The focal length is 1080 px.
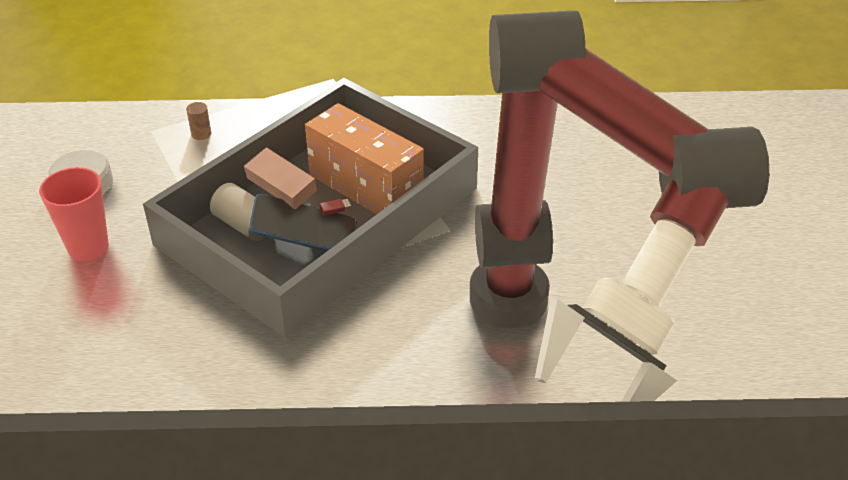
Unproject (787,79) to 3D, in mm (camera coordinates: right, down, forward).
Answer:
(972, -429, 2890)

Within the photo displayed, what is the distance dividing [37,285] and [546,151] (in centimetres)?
70.2

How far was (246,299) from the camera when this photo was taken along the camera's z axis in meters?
1.360

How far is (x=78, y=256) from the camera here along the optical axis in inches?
56.67

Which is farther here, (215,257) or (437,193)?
(437,193)

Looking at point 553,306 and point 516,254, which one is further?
point 516,254

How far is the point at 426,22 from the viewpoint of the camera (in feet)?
10.202

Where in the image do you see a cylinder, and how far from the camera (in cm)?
[199, 120], 161.6 cm

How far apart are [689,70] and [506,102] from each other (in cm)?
194.6

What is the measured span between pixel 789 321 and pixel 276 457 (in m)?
0.722

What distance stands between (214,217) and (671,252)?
72.4cm

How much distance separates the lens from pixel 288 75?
9.568 ft

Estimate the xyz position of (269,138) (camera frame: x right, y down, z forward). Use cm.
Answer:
(-22.0, -14.5, 153.9)

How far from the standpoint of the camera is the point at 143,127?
166.4 centimetres

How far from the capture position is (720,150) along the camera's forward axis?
1009mm

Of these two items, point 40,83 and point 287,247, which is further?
point 40,83

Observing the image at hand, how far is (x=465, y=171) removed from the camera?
4.937 ft

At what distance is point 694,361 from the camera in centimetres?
131.2

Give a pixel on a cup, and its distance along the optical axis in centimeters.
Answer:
(77,218), 138.5 centimeters
